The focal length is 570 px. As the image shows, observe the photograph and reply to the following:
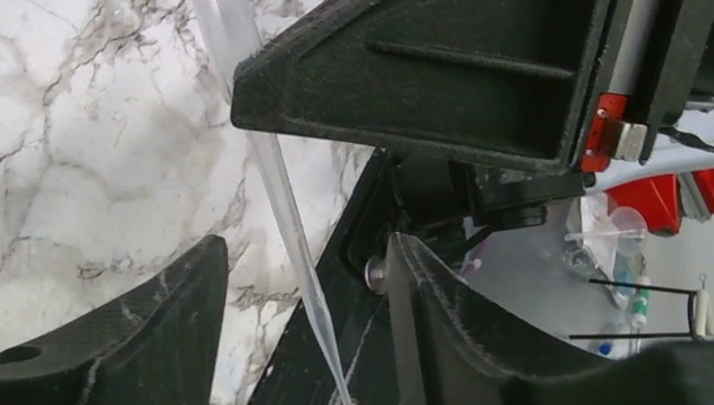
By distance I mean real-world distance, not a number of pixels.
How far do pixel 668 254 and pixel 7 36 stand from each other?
4.246ft

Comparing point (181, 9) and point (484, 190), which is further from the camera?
point (484, 190)

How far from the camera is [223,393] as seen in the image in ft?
1.076

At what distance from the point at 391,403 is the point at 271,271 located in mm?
145

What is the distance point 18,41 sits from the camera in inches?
10.71

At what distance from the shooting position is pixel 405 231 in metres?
0.467

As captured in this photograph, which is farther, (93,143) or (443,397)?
(93,143)

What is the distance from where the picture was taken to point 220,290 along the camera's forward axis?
0.449ft

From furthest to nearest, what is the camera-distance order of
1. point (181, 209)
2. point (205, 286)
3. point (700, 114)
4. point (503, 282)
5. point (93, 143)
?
point (503, 282) → point (700, 114) → point (181, 209) → point (93, 143) → point (205, 286)

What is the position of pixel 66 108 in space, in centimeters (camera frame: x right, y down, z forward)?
(-15.0, -4.9, 28.5)

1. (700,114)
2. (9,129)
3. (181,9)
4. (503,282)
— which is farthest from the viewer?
(503,282)

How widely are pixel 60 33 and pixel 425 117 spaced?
0.782 ft

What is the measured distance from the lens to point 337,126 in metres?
0.136

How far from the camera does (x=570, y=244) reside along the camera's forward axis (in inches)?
28.44

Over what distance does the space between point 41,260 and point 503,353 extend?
0.254m

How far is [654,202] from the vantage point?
2.581 feet

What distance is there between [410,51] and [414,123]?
18 millimetres

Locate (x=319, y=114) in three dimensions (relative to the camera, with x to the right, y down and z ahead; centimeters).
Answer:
(-0.9, -2.1, 13.5)

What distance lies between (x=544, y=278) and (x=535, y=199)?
1.002 feet

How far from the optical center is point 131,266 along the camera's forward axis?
29.9 cm

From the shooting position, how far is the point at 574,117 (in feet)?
0.434

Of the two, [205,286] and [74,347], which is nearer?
[74,347]

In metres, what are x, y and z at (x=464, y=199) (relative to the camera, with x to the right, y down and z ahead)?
(0.081, -0.002, 0.433)
